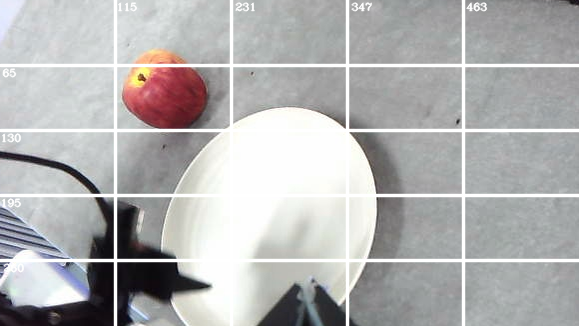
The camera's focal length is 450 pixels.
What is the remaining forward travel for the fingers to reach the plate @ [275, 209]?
0.245 m.

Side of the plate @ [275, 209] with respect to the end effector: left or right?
Left, as far as I can tell.

